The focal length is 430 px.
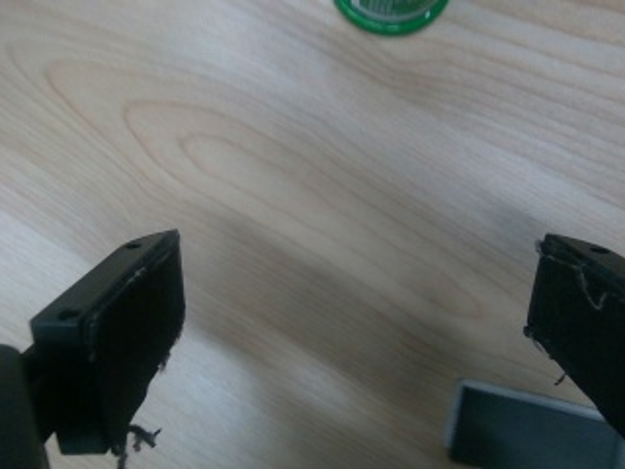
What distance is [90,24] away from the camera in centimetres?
13.8

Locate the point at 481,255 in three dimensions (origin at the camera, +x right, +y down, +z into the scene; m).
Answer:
(0.051, 0.006, 0.127)

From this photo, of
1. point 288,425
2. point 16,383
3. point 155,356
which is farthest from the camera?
point 288,425

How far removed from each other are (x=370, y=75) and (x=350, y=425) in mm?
106

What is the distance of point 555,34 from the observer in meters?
0.134

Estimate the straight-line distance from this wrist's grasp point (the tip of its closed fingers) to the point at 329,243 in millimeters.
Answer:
17

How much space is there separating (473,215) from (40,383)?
0.374ft

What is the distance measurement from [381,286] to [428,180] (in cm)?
3.5

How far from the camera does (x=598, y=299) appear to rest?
74 mm

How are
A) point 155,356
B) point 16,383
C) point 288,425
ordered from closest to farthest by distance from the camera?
point 16,383, point 155,356, point 288,425

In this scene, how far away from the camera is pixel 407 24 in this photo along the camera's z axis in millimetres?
131

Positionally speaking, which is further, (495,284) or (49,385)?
(495,284)

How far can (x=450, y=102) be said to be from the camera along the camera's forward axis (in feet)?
0.434

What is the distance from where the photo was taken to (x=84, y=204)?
13.1 centimetres

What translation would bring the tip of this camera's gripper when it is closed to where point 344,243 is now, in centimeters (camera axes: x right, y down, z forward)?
(0.1, -0.4, 1.6)

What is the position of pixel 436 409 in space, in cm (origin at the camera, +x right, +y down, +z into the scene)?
(3.6, 5.0, 12.1)

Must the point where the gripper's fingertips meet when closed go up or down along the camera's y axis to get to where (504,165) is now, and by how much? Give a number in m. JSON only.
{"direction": "up", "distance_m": 0.028}

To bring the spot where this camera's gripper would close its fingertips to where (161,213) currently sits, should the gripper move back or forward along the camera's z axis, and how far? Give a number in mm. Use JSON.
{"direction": "forward", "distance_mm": 18}

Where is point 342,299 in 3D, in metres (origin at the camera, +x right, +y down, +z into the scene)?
(0.009, 0.019, 0.126)

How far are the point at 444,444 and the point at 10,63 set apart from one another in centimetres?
17.9

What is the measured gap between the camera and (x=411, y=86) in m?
0.133

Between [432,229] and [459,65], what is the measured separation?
0.175 feet

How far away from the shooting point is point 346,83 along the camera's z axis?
0.438 ft

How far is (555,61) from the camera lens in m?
0.133

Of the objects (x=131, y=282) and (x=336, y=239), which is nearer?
(x=131, y=282)

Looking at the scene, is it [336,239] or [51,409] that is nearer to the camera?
[51,409]
